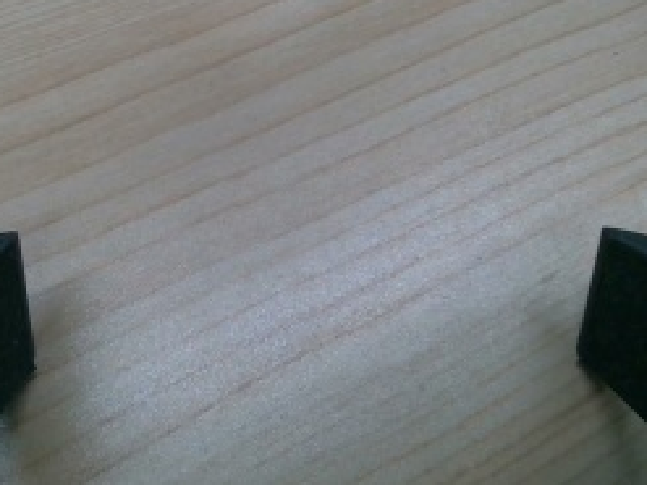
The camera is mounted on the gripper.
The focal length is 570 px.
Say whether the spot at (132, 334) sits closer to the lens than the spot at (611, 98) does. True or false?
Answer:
True
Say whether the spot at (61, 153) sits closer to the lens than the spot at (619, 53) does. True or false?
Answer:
True
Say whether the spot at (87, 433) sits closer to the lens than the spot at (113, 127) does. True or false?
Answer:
True
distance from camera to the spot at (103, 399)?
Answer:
About 0.097 meters.
